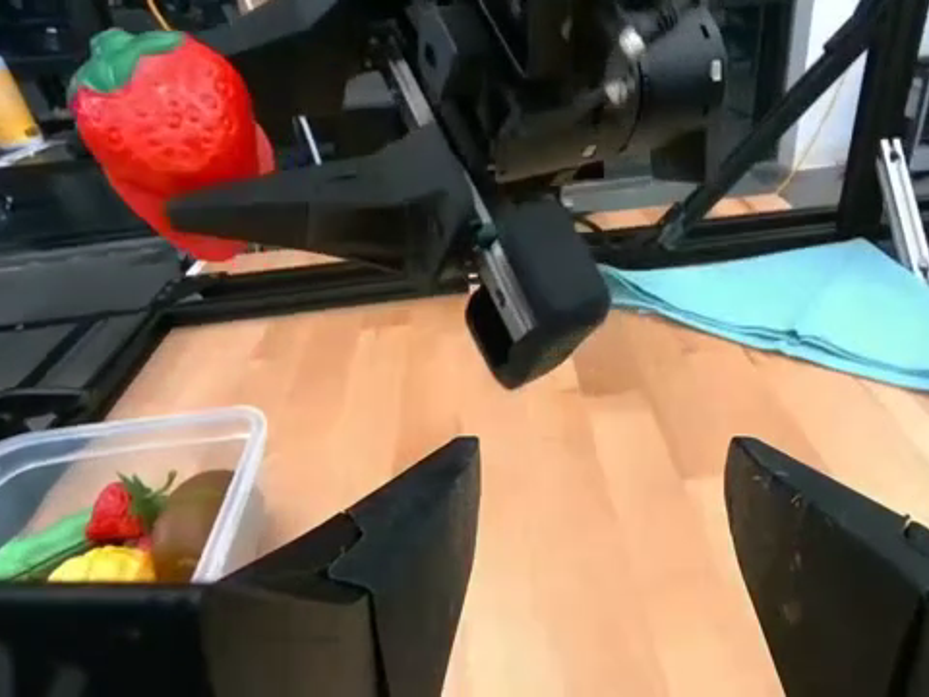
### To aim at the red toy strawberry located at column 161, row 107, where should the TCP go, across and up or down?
left: 10.9 centimeters and up: 6.1 centimeters

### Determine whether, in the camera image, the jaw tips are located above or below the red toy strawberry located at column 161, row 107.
below

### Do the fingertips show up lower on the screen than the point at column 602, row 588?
no

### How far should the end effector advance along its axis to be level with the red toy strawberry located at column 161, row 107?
7.3 centimeters

